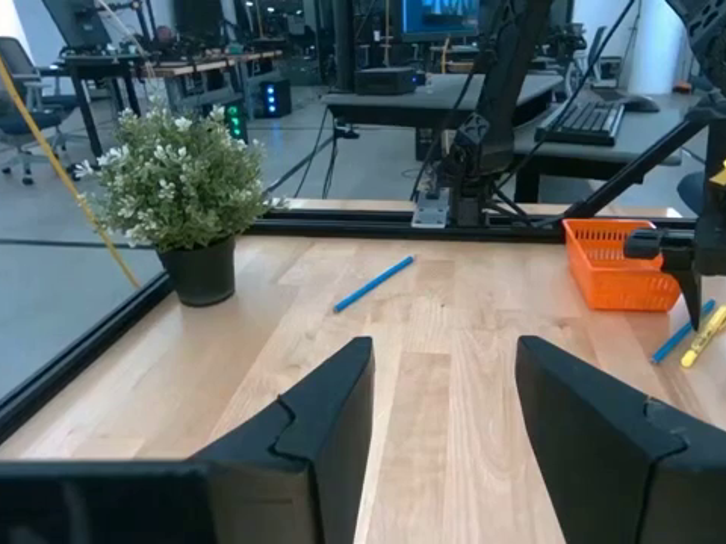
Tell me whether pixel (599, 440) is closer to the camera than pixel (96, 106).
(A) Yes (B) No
(A) Yes

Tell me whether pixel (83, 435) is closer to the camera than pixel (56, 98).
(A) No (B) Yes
(B) Yes

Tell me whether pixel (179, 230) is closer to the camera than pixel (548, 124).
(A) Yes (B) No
(A) Yes

